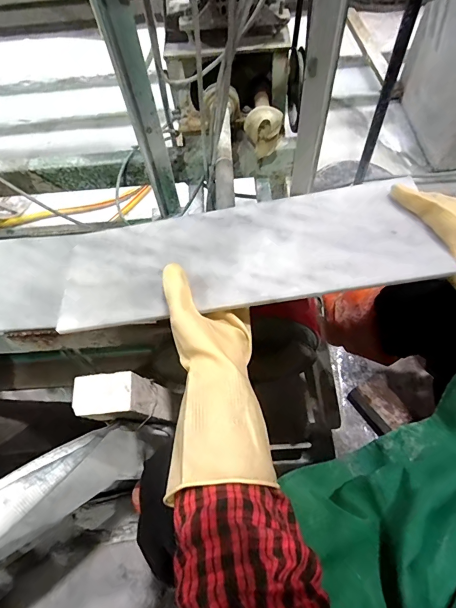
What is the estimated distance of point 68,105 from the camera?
1.90 meters

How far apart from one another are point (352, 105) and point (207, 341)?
1.85m

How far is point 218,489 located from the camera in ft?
0.93

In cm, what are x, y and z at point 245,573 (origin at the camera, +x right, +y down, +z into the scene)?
(1.2, 17.7, 24.3)

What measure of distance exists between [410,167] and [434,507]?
5.294ft

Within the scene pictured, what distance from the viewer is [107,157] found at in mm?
1028

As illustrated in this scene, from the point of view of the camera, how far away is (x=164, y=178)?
3.022 ft

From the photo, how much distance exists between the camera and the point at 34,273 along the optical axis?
51.6 centimetres

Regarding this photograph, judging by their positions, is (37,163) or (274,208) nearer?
(274,208)

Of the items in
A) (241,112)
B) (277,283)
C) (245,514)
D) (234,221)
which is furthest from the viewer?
(241,112)

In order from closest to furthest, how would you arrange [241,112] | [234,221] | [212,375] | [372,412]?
[212,375] < [234,221] < [241,112] < [372,412]

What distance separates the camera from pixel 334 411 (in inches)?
32.07

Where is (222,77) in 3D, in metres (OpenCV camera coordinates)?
(-0.010, -0.418, 0.659)

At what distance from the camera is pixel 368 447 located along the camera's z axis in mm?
486

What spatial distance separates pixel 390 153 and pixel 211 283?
5.191 ft

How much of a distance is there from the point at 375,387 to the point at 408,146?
120.0 cm

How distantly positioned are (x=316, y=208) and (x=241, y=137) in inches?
24.82

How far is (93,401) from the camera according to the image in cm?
45.1

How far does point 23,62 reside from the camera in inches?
82.02

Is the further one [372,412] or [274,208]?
[372,412]

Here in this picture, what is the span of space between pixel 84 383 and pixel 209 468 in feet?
0.78

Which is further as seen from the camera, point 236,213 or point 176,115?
point 176,115

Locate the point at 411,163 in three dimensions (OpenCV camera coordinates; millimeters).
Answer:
(818, -627, 1597)
